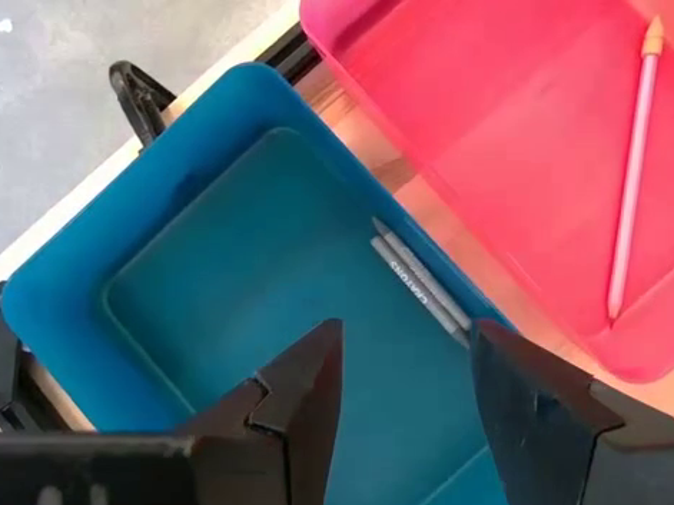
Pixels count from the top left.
**how to center the jaws on the pink pencil located at (653, 42)? left or right, up or down, how much
Options: right by 6 inches / up by 3 inches | right by 6 inches / down by 3 inches | left by 6 inches / up by 3 inches | left by 6 inches / down by 3 inches**
right by 6 inches / up by 3 inches

**If the hand keeps moving straight where it points, how far until the fingertips are level with the grey-blue crayon located at (399, 266)?
Options: 13 inches | 3 inches | 7 inches | 2 inches**
7 inches

**Give me the side offset to the teal-blue bin located at (215, 255), measured from the fingertips.
Options: left by 4 inches | right by 4 inches**
left by 4 inches

**Tool tip moves 20 inches along its heading. Still short of the pink pencil located at (653, 42) afterwards?
Options: Yes | No**
No

**Checking: how far is the teal-blue bin located at (215, 255) from my camera right now?
Options: 6 inches | 12 inches**
12 inches

